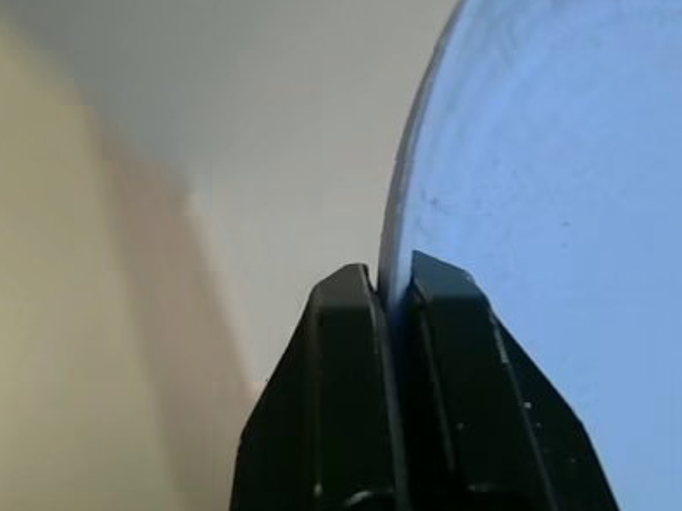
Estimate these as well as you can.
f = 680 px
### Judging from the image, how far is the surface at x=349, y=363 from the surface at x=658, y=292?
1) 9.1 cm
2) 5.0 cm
1

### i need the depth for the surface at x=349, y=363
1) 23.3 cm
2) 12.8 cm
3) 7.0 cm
3

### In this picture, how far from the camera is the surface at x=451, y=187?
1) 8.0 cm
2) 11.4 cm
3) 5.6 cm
2

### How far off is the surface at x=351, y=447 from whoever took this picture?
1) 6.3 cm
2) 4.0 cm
1

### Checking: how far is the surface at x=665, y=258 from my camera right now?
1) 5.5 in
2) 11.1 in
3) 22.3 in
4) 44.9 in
1

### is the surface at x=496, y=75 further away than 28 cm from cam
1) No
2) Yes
1

